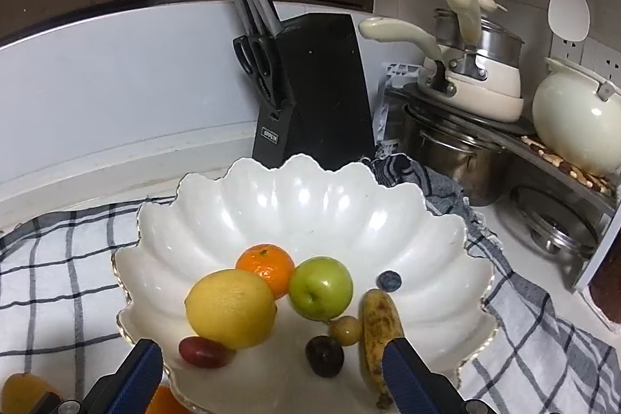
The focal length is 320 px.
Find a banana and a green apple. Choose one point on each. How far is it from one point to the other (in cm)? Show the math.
Banana: pixel (382, 324), depth ≈ 21.7 cm
Green apple: pixel (320, 289), depth ≈ 22.8 cm
Gap in the image plane ≈ 5.0 cm
Depth gap = 22.8 - 21.7 = 1.1 cm
Straight-line distance = √(gap in the image plane² + depth gap²) = √(5.0² + 1.1²) = 5.1 cm
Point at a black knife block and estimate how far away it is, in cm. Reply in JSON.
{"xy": [324, 120], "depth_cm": 37.0}
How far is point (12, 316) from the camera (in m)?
0.245
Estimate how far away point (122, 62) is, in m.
0.330
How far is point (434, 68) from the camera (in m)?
0.361
